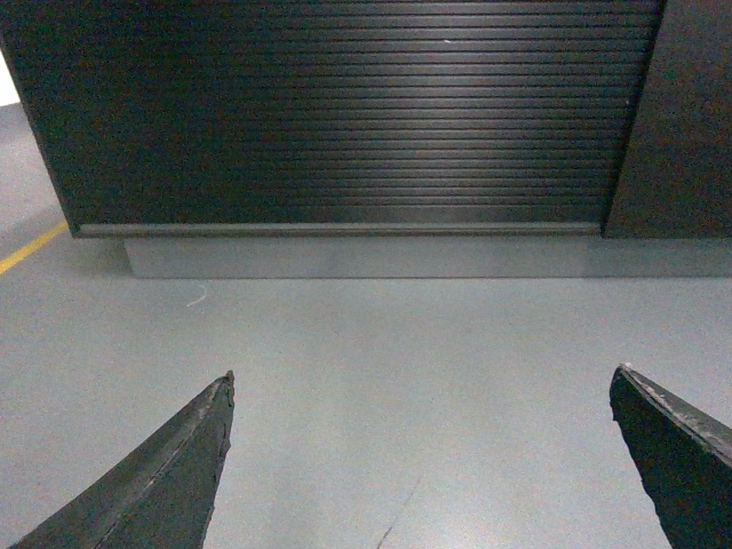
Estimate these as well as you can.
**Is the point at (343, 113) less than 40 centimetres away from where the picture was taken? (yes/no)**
No.

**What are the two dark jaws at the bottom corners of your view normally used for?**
They are used for gripping and holding objects.

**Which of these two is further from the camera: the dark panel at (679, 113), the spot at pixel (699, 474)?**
The dark panel at (679, 113).

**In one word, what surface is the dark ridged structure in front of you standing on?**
Floor

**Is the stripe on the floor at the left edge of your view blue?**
No, it's yellow.

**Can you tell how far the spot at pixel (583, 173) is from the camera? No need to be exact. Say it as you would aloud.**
One hundred six centimetres.

